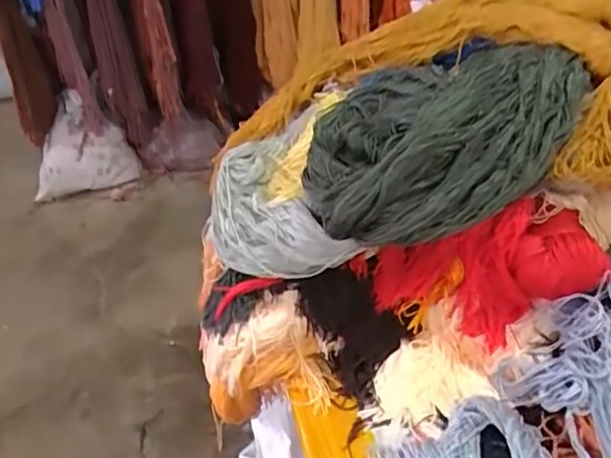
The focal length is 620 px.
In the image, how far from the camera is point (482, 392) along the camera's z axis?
568 millimetres

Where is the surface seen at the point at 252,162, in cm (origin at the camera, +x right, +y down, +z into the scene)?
(-5.2, -6.5, 60.8)

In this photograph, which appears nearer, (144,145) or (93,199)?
(93,199)

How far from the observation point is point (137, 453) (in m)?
1.429

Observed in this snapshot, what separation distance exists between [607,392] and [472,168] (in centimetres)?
21.8

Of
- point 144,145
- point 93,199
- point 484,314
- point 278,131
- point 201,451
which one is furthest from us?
point 144,145

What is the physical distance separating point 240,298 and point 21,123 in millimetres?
2437

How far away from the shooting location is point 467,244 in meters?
0.534

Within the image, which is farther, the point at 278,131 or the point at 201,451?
the point at 201,451

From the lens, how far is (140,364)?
1785 mm

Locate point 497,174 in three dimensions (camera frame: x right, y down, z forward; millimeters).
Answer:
(159, -45, 513)

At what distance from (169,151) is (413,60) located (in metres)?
2.146

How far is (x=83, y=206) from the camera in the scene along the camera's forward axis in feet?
7.766

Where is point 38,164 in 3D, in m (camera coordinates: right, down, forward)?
(-1.117, -0.271, 2.599)

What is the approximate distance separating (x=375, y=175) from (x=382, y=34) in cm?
23.5

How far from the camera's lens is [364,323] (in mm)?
586

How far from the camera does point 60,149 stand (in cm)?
242.3

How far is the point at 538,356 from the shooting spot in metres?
0.570

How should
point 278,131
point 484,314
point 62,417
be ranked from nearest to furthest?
point 484,314
point 278,131
point 62,417

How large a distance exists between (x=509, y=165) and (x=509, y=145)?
0.054ft

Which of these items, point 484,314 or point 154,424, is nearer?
point 484,314

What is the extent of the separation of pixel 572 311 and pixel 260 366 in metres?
0.293

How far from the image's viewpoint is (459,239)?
1.735 feet
